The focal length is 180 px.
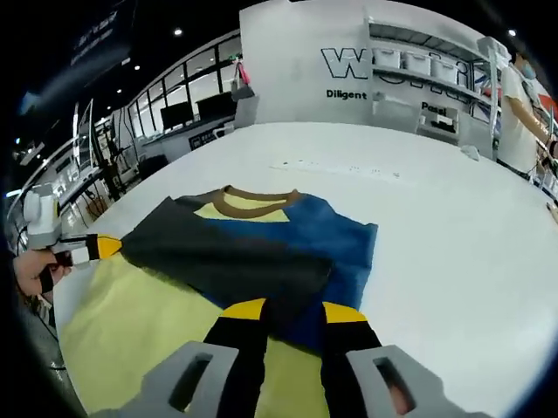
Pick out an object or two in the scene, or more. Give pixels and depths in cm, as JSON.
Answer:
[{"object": "garment", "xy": [262, 253], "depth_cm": 17.6}]

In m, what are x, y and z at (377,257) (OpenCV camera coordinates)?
(0.098, 0.048, 0.160)

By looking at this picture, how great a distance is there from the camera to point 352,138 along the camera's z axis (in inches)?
21.21

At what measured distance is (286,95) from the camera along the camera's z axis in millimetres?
2238

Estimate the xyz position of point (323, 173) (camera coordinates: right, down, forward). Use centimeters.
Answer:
(8.1, -6.6, 32.9)

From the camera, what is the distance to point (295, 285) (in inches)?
5.56

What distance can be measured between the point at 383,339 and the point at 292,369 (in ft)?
0.23

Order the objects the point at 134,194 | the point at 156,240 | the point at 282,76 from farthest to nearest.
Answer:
the point at 282,76 > the point at 134,194 > the point at 156,240

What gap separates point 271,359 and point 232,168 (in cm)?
38.1

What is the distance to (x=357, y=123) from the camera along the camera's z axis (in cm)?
212.4

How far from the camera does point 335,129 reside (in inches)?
26.34

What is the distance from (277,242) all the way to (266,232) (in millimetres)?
22

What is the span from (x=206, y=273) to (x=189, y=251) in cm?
4.2

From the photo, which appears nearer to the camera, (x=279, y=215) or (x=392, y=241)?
(x=392, y=241)

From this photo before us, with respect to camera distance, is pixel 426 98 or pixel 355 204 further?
pixel 426 98

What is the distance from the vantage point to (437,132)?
1.21 meters

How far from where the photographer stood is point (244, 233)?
208 millimetres

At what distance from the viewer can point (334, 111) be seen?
7.096 ft
